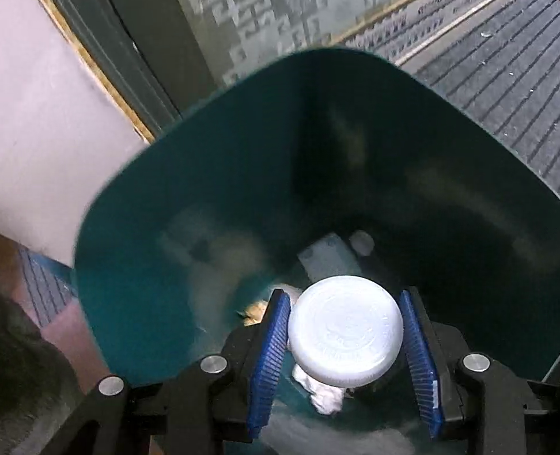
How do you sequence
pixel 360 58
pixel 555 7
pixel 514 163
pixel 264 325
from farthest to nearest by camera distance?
pixel 555 7
pixel 360 58
pixel 514 163
pixel 264 325

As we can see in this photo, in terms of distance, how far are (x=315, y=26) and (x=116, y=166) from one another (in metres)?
0.25

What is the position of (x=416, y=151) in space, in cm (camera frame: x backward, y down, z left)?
(-21.1, -4.9, -8.7)

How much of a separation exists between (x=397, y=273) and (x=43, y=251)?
368 millimetres

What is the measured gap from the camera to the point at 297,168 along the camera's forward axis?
0.29 m

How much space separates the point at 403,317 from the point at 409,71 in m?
0.51

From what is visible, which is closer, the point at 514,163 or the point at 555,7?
the point at 514,163

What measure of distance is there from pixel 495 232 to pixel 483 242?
0.02 meters

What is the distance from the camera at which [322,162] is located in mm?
294

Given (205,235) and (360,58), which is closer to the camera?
(360,58)

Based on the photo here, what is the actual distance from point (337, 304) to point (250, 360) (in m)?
0.04

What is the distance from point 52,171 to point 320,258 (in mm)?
306

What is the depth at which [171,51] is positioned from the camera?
0.25 m

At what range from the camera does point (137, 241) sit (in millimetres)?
219

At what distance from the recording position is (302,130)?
25.6cm

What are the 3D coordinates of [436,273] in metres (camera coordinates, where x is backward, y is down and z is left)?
(-0.304, 0.045, -0.144)

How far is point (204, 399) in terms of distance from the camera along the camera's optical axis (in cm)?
7.0

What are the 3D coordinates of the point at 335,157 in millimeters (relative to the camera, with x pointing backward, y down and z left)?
(-285, -58, -45)

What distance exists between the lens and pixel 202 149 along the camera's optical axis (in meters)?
0.22

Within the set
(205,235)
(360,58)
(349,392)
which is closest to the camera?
(360,58)

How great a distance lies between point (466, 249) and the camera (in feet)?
0.77

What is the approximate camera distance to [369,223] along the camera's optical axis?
37.4cm

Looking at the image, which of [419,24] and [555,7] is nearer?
[419,24]
